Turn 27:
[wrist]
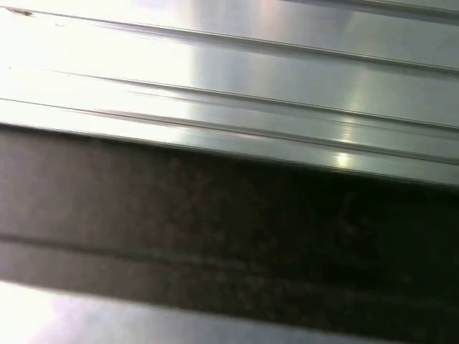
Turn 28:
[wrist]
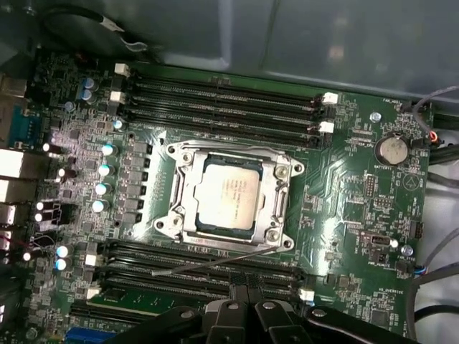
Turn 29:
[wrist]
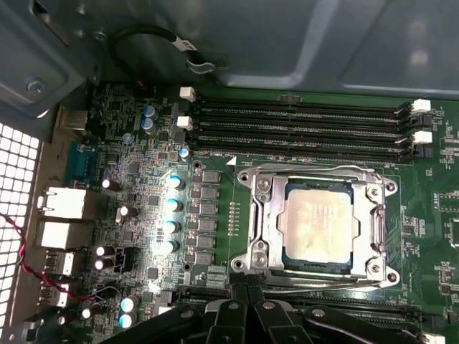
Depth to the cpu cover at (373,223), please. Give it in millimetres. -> 173 millimeters
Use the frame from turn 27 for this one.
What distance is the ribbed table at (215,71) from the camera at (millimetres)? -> 187 millimeters
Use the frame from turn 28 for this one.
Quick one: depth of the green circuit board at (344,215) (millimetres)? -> 208 millimeters
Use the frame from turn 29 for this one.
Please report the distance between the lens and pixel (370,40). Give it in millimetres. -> 143 millimeters
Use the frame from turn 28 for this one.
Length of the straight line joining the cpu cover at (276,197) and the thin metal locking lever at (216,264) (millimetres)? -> 65 millimeters
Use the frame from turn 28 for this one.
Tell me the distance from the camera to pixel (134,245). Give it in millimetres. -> 206 millimeters
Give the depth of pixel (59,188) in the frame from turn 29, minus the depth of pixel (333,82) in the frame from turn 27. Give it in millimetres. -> -24 millimeters
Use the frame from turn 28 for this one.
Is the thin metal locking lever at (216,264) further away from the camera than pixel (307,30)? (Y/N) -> Y
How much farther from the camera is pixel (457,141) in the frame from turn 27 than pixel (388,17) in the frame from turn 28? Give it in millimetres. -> 54 millimeters
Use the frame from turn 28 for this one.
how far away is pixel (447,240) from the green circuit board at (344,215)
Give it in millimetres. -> 62 millimeters
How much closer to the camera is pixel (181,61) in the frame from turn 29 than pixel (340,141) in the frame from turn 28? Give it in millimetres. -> 34 millimeters
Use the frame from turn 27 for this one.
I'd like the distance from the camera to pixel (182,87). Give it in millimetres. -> 189 millimeters
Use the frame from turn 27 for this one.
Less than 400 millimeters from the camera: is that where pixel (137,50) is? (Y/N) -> Y
